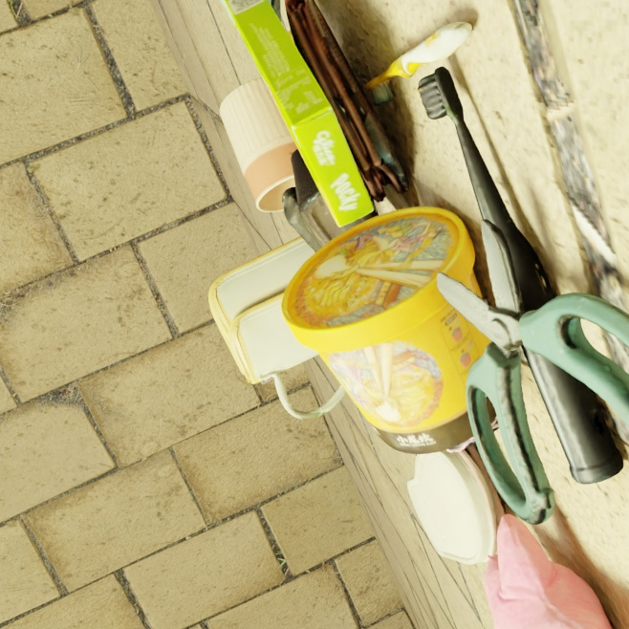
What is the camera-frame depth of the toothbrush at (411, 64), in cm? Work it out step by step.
Edges: (371, 98), (471, 23)
Physical size across the line of sight ≈ 6.6 cm
Size in the image = √((471 - 371)² + (98 - 23)²) = 125 px
Focal length ≈ 880 px
Depth = focal length × physical size / size in the image = 880 × 6.6 / 125 = 46.5 cm
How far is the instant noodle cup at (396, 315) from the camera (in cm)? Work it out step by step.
Edges: (410, 207), (410, 453)
Physical size across the line of sight ≈ 15.0 cm
Size in the image = 453 - 207 = 246 px
Depth = focal length × physical size / size in the image = 880 × 15.0 / 246 = 53.7 cm
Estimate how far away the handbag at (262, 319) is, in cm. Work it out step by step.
Edges: (270, 250), (307, 419)
Physical size across the line of sight ≈ 18.0 cm
Size in the image = √((307 - 270)² + (419 - 250)²) = 173 px
Depth = focal length × physical size / size in the image = 880 × 18.0 / 173 = 91.6 cm
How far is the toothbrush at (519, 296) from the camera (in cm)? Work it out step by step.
Edges: (427, 75), (606, 477)
Physical size across the line of sight ≈ 21.3 cm
Size in the image = √((606 - 427)² + (477 - 75)²) = 440 px
Depth = focal length × physical size / size in the image = 880 × 21.3 / 440 = 42.6 cm
